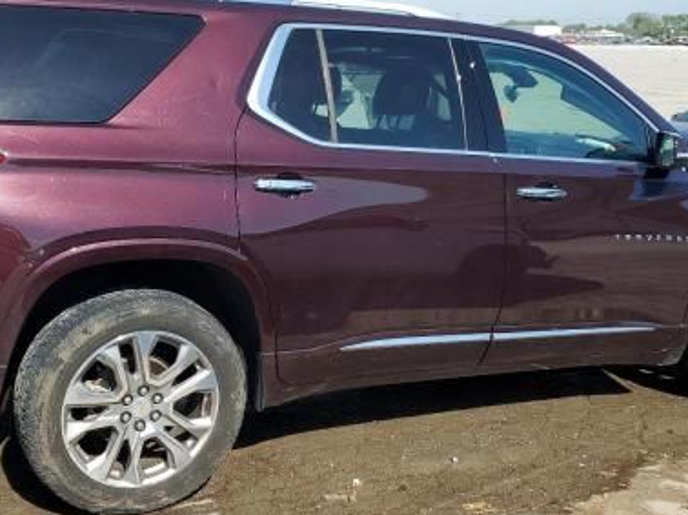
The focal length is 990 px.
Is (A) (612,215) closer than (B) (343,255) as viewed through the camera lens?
No

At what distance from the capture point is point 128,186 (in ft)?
11.0

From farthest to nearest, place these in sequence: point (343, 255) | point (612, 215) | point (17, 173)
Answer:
point (612, 215) → point (343, 255) → point (17, 173)

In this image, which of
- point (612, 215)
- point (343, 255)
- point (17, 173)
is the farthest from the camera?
point (612, 215)

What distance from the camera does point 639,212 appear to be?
14.9 feet

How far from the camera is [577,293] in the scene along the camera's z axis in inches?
174

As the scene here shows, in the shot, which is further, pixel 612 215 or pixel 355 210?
pixel 612 215

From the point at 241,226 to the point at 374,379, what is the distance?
3.06 feet

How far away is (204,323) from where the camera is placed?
11.7 feet

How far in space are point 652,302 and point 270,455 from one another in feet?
6.25

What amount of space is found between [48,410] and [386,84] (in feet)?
6.05

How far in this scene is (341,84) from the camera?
390 cm

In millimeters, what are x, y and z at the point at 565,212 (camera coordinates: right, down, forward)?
(945, -195, 4316)

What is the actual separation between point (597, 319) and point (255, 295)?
5.68 feet

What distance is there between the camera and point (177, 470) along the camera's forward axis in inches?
142

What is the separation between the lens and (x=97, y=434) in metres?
3.58

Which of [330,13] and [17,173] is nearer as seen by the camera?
[17,173]

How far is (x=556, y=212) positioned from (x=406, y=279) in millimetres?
794

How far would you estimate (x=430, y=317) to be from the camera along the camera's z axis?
4052 millimetres

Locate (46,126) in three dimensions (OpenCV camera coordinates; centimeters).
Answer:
(-100, -44, 328)

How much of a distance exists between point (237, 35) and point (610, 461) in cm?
240

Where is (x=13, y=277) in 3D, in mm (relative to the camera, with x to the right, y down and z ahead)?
(-1080, 65, 3182)

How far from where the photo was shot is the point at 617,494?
4.01 m
